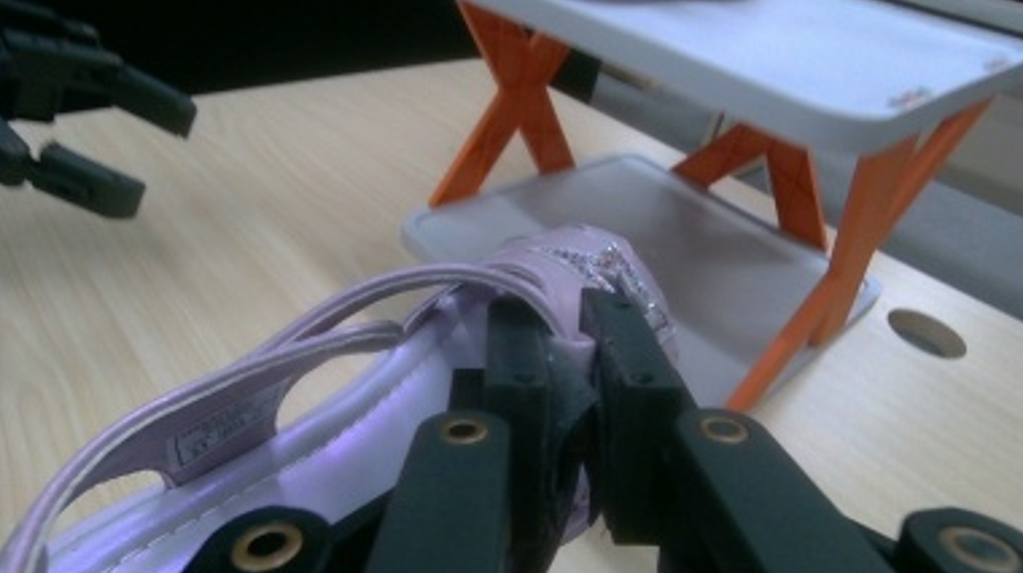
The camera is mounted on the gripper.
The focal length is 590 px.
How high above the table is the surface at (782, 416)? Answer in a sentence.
It's 0 mm up.
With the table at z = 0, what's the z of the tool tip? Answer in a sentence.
The tips are 147 mm up.
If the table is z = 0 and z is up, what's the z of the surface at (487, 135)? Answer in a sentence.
Its height is 55 mm.
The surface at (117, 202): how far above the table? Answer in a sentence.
Its height is 67 mm.
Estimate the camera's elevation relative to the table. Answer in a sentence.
The camera is at 221 mm.
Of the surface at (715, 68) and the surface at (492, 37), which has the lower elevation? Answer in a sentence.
The surface at (492, 37) is lower.
